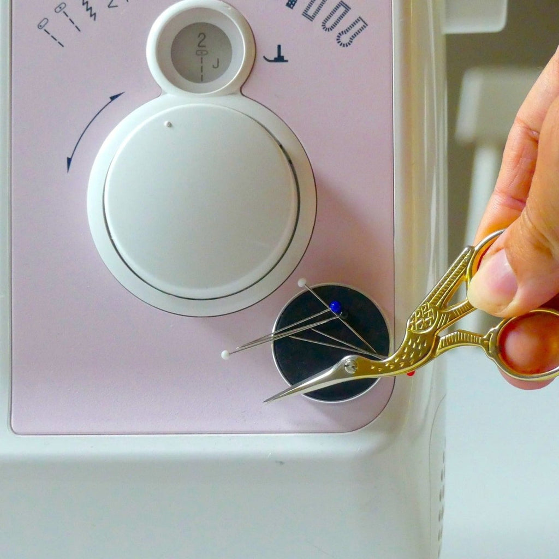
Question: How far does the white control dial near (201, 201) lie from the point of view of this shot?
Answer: Roughly 30.4 centimetres.

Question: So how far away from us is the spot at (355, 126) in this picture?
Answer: Close to 32.1 centimetres.

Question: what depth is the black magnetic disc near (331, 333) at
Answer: Approximately 32.1 centimetres.

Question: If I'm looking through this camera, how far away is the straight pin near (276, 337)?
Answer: I'd estimate 31.6 centimetres.

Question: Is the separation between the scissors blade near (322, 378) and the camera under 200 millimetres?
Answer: no

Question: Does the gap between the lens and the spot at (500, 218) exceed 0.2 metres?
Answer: yes

